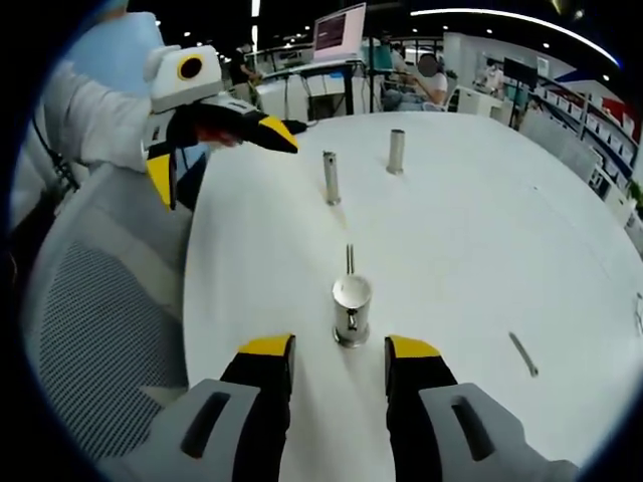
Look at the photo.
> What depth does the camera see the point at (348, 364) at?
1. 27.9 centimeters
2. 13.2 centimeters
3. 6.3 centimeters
2.
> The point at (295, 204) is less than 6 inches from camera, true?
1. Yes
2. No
2.
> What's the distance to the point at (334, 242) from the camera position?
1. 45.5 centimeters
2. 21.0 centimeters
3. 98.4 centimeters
2.
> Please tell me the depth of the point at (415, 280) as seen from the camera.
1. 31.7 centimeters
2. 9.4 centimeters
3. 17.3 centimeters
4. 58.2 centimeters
3.
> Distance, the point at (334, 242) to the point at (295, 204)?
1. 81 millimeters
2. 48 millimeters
1.
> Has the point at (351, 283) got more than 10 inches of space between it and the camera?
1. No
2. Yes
1.
